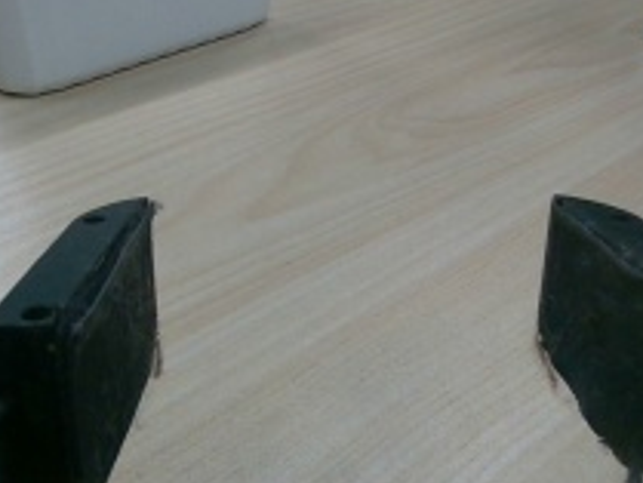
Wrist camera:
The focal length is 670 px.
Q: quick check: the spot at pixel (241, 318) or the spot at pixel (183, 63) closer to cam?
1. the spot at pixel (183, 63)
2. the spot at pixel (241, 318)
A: 2.
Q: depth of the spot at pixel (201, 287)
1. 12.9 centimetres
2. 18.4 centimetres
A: 2.
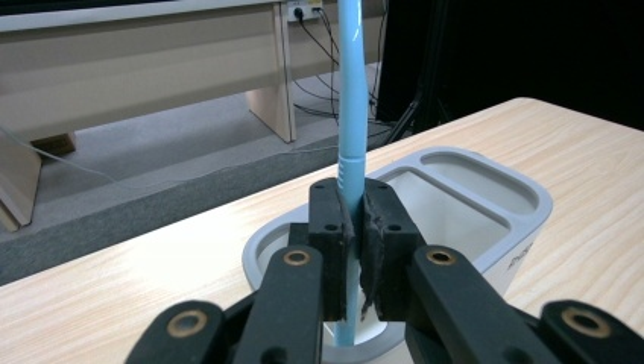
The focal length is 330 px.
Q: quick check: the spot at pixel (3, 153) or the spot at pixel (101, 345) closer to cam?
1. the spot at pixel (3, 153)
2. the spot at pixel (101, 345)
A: 2.
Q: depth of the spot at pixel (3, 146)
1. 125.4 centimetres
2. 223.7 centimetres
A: 1.
